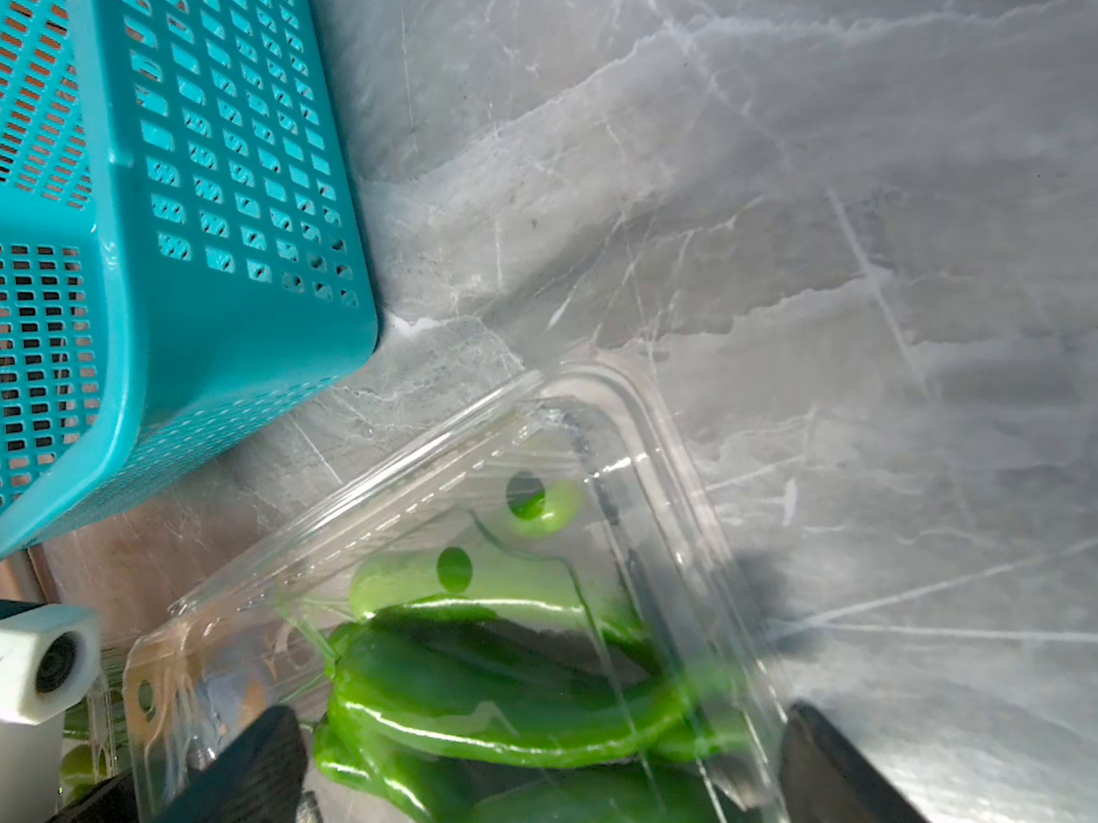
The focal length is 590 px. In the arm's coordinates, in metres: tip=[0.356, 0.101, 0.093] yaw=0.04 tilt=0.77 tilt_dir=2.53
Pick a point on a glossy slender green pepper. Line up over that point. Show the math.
Glossy slender green pepper: pixel (452, 708)
Where the gripper would land: (725, 596)
Gap right in the picture ≈ -0.059 m
Gap up in the picture ≈ -0.029 m
Picture right, in the arm's axes = (cos(yaw), sin(yaw)) = (cos(0.04), sin(0.04)) = (0.999, 0.040)
Picture up, in the arm's axes = (-sin(yaw), cos(yaw)) = (-0.040, 0.999)
Move = gap right × picture right + gap up × picture up = -0.059 × (0.999, 0.040) + (-0.029) × (-0.040, 0.999) = (-0.058, -0.031) m
New position = tip + move = (0.356, 0.101) + (-0.058, -0.031) = (0.298, 0.070) m
Distance to move = √((-0.058)² + (-0.031)²) = 0.066 m
Lined up already (within 0.02 m)? 0.066 ≥ 0.02, so no
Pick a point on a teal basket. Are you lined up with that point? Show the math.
Teal basket: pixel (132, 298)
Where the gripper would land: (725, 596)
Gap right in the picture ≈ -0.110 m
Gap up in the picture ≈ 0.072 m
Picture right, in the arm's axes = (cos(yaw), sin(yaw)) = (cos(0.04), sin(0.04)) = (0.999, 0.040)
Picture up, in the arm's axes = (-sin(yaw), cos(yaw)) = (-0.040, 0.999)
Move = gap right × picture right + gap up × picture up = -0.110 × (0.999, 0.040) + 0.072 × (-0.040, 0.999) = (-0.113, 0.068) m
New position = tip + move = (0.356, 0.101) + (-0.113, 0.068) = (0.243, 0.169) m
Distance to move = √((-0.113)² + 0.068²) = 0.132 m
Lined up (within 0.02 m)? 0.132 ≥ 0.02, so no
